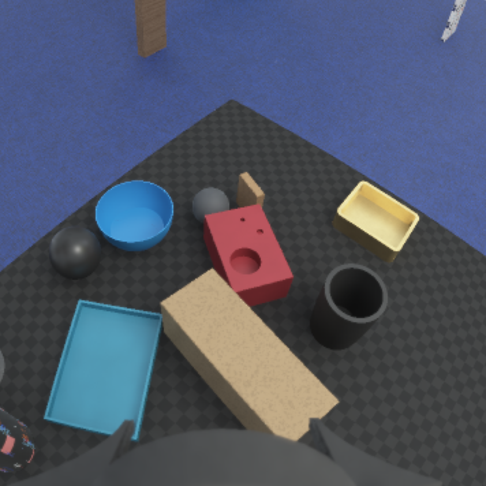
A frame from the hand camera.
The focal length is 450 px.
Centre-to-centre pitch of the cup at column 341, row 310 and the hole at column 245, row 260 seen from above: 111 mm
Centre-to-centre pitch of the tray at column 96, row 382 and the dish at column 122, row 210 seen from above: 171 mm
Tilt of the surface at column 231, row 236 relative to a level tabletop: 0 deg
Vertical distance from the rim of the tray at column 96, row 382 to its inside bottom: 10 mm
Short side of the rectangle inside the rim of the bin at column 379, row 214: 64 mm
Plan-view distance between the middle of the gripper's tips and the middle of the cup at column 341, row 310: 205 mm
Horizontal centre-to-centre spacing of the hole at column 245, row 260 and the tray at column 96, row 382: 170 mm
